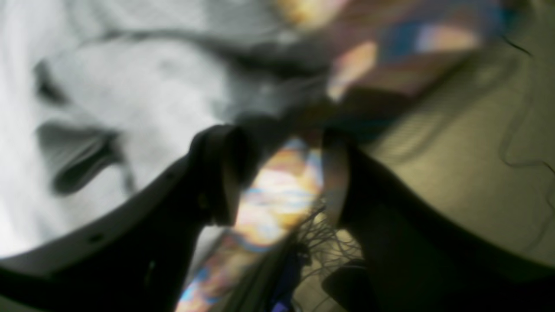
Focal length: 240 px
Please determine how far apart the spot at pixel (x=304, y=32) and the T-shirt near (x=130, y=86) are. (in mm)
107
Does the gap between the lens and the spot at pixel (x=304, y=32) exceed 180 mm?
no
How far is the spot at pixel (x=47, y=63) from the spot at pixel (x=293, y=106), in mm?
180
